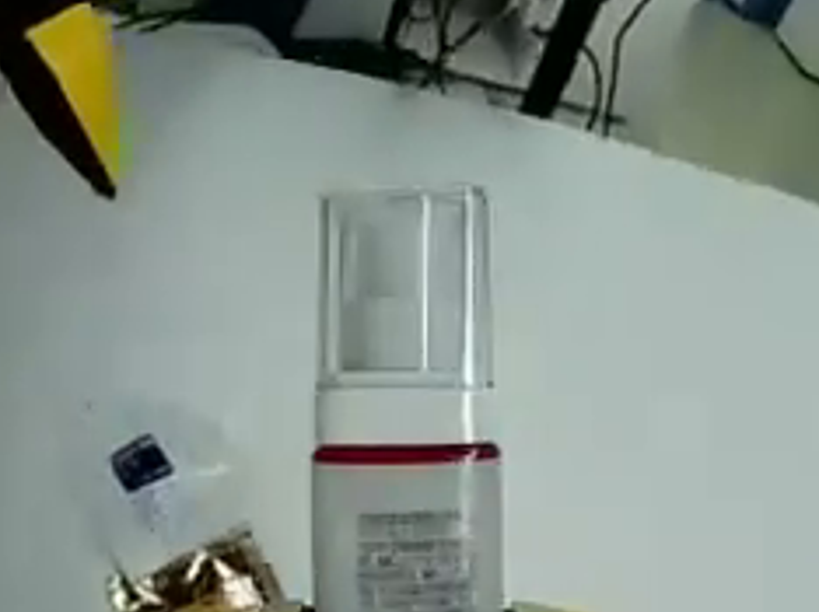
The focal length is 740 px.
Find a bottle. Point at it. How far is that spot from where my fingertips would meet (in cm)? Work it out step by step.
Where the fingertips would meet: at (479, 584), depth ≈ 12.8 cm
Bottle: at (407, 477), depth ≈ 10.4 cm
Ahead = object depth − fingertip depth = 10.4 − 12.8 = -2.4 cm
Right of the fingertips ≈ -1.3 cm
Down from the fingertips ≈ -2.7 cm
Straight-line distance = √(ahead² + right² + down²) = √((-2.4)² + (-1.3)² + (-2.7)²) = 3.8 cm
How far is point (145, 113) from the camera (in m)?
0.438
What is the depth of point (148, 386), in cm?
30.9
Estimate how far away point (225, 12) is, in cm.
148.3
